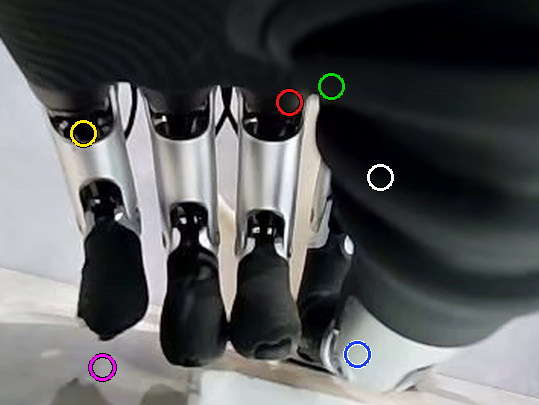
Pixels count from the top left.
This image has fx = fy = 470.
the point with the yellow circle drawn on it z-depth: 0.122 m
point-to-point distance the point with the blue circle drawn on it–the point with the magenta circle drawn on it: 0.052 m
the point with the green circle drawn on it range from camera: 0.054 m
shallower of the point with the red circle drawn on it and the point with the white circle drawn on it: the point with the white circle drawn on it
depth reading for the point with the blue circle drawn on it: 0.088 m
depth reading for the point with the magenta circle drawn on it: 0.093 m
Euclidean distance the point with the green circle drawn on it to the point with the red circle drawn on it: 0.056 m
